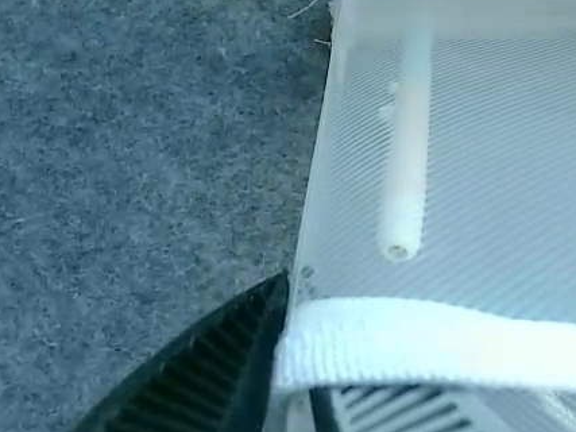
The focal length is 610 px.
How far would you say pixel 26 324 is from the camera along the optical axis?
296mm

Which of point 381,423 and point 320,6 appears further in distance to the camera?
point 320,6

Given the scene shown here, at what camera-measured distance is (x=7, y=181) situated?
1.015ft

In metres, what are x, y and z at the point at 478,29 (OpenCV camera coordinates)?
(0.087, -0.086, 0.276)

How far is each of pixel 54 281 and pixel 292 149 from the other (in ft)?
0.434

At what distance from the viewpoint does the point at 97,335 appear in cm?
29.4

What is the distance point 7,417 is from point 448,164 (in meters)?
0.228

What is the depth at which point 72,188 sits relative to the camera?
1.010ft

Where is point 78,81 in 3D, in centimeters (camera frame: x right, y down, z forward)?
(-10.9, -7.0, 32.0)

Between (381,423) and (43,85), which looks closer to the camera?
(381,423)

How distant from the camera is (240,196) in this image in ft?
0.999

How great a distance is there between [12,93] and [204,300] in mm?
148

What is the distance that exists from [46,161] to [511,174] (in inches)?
8.77

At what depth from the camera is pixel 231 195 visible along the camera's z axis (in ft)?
1.000

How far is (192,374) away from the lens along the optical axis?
0.333ft

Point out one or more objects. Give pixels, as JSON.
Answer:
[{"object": "white stick", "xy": [409, 146]}, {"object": "mesh", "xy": [525, 159]}]

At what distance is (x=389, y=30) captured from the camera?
280mm
